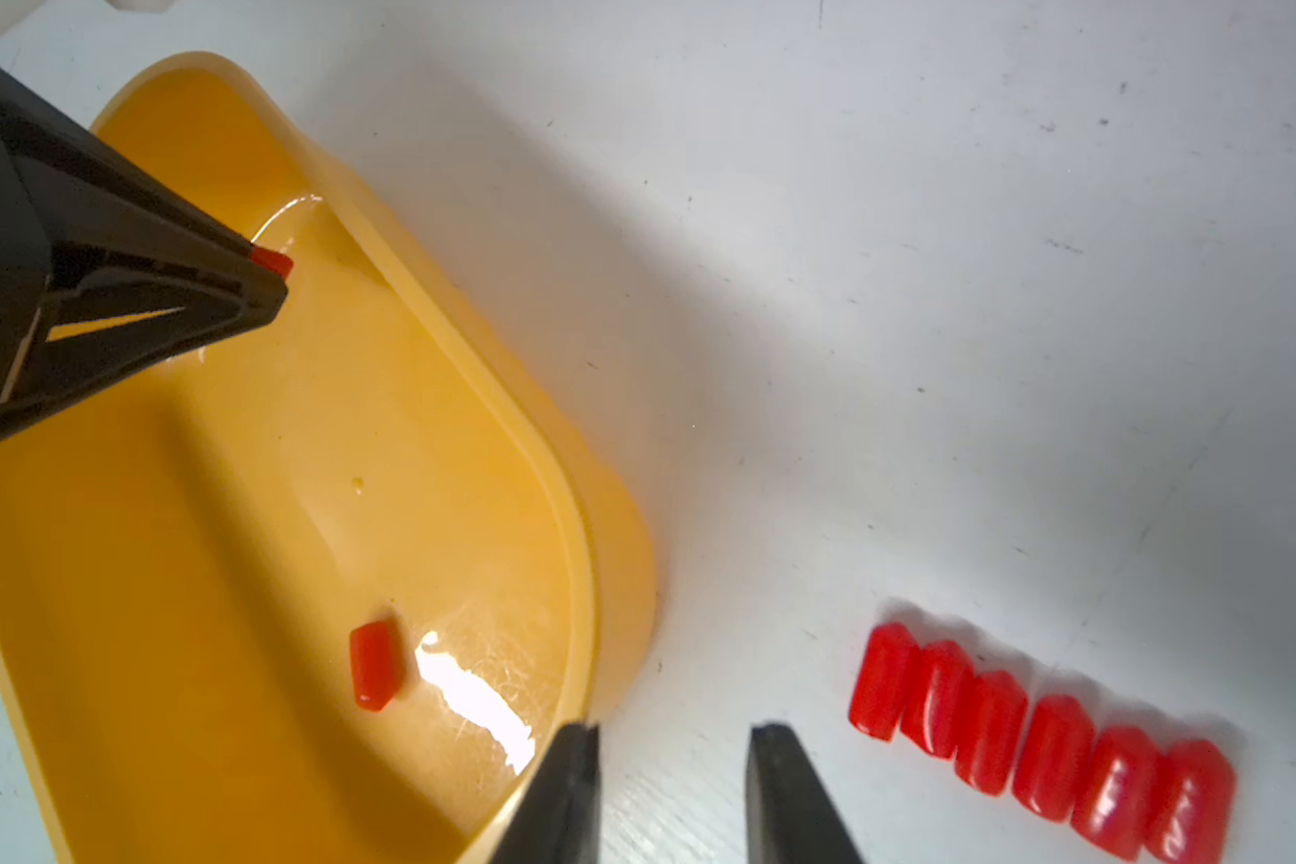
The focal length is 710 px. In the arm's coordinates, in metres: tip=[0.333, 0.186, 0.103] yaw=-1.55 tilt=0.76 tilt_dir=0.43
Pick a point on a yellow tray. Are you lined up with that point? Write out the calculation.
Yellow tray: pixel (335, 473)
Spot straight below the gripper: (792, 654)
Error right in the image ≈ -0.159 m
Error up in the image ≈ 0.046 m
Image right, in the arm's axes = (cos(yaw), sin(yaw)) = (cos(-1.55), sin(-1.55)) = (0.021, -1.000)
Image up, in the arm's axes = (-sin(yaw), cos(yaw)) = (1.000, 0.021)
Move = error right * image right + error up * image up = -0.159 * (0.021, -1.000) + 0.046 * (1.000, 0.021) = (0.043, 0.160) m
Target = tip + move = (0.333, 0.186) + (0.043, 0.160) = (0.376, 0.346) m
Distance to move = sqrt(0.043^2 + 0.160^2) = 0.166 m
Lined up (within 0.02 m)? 0.166 >= 0.02, so no
